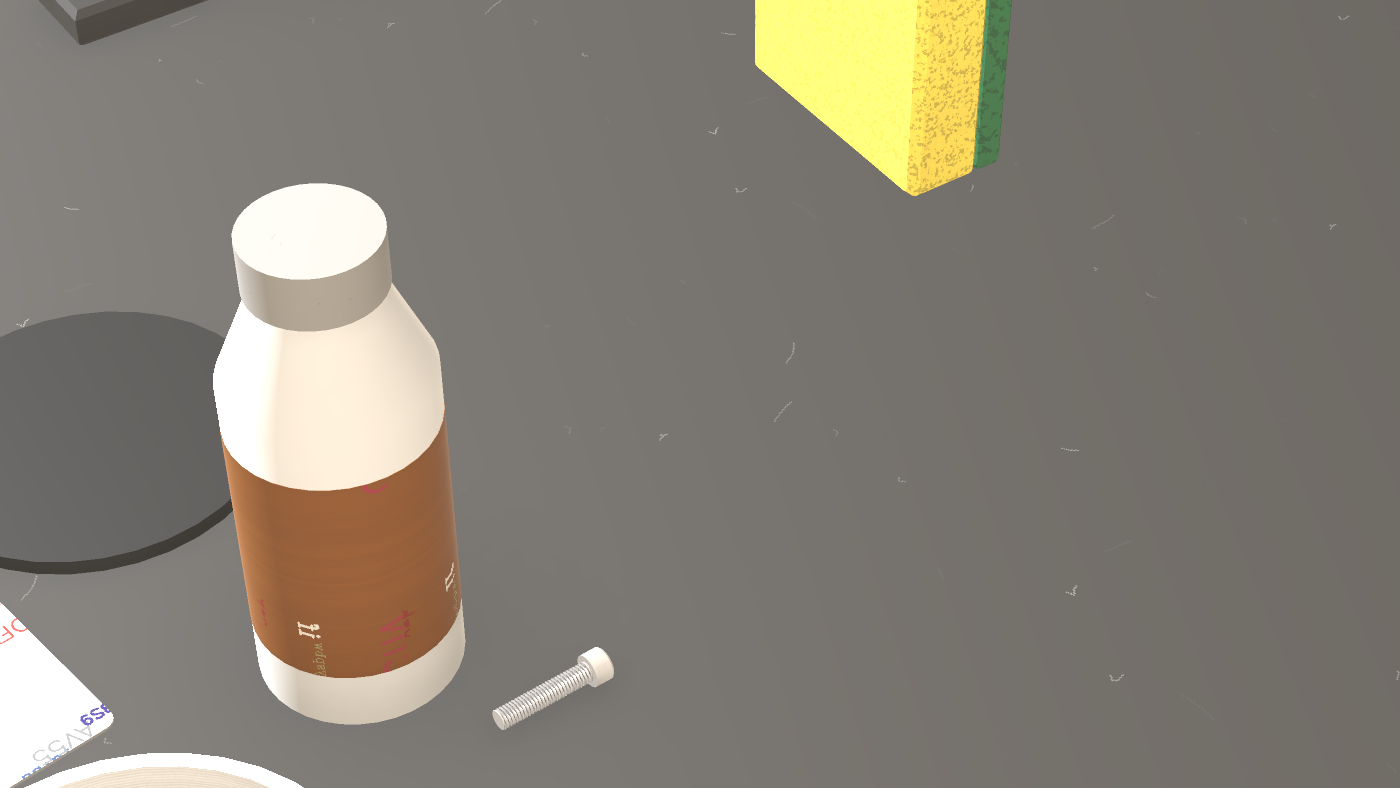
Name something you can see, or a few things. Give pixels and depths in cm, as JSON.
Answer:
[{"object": "bolt", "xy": [557, 687], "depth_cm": 59.1}]

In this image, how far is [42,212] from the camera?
0.72 metres

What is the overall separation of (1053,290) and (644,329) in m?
0.11

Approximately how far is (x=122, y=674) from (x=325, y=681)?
5.1 cm

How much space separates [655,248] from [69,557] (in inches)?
6.95

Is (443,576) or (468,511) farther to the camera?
(468,511)

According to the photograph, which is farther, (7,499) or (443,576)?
(7,499)

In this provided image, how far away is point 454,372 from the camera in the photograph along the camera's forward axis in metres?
0.68

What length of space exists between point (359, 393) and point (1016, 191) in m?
0.25

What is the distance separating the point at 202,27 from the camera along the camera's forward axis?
789mm

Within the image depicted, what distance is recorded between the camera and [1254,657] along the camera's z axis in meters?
0.60

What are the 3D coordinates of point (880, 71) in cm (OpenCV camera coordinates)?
(3.8, -6.8, 57.6)

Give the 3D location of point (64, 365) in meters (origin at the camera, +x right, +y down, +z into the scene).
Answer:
(-0.157, -0.007, 0.673)

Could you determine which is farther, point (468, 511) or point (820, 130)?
point (820, 130)

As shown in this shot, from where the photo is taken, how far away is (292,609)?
570mm

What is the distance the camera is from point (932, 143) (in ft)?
1.90

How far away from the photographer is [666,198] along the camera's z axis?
0.73 m

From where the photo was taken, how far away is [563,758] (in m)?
0.58
